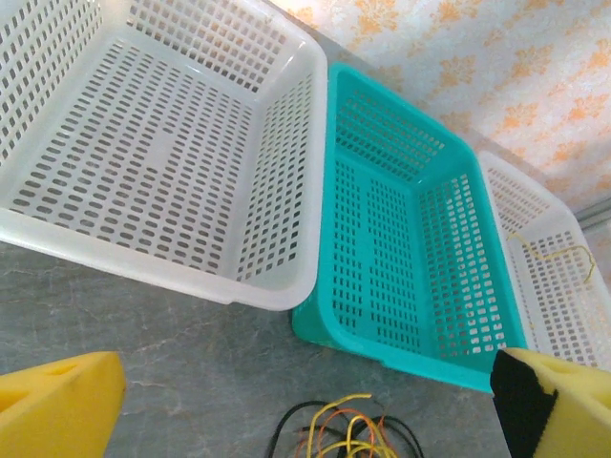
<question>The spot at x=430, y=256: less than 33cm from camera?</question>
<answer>no</answer>
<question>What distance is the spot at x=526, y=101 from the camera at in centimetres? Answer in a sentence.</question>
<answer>The distance from the camera to the spot at x=526, y=101 is 54.5cm.</answer>
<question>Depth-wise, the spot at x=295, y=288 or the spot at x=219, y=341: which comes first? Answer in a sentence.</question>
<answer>Between the spot at x=295, y=288 and the spot at x=219, y=341, the one more in the foreground is the spot at x=295, y=288.</answer>
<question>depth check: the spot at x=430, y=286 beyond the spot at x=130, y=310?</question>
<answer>yes</answer>
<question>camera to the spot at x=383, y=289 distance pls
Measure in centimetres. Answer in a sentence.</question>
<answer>The distance from the camera to the spot at x=383, y=289 is 46.2cm.</answer>
